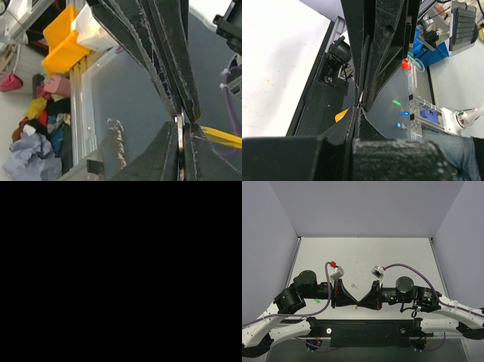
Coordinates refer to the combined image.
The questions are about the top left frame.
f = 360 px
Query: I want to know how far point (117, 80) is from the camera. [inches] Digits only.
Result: 33.5
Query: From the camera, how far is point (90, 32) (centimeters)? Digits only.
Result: 87.0
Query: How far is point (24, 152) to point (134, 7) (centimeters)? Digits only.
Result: 240.1
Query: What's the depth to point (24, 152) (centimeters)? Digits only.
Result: 241.8
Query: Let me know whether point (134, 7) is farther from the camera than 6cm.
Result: Yep
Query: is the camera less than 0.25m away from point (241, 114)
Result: Nope
